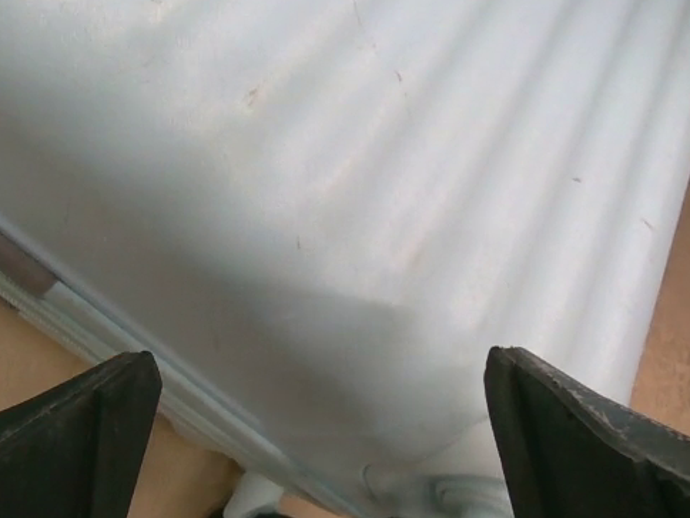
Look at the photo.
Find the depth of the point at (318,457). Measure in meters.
0.207 m
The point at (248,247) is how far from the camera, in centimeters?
15.9 cm
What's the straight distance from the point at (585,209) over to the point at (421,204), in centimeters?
7.5 cm
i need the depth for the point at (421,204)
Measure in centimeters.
18.1 cm
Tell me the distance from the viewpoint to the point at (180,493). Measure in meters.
0.350 m
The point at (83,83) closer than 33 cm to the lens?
Yes
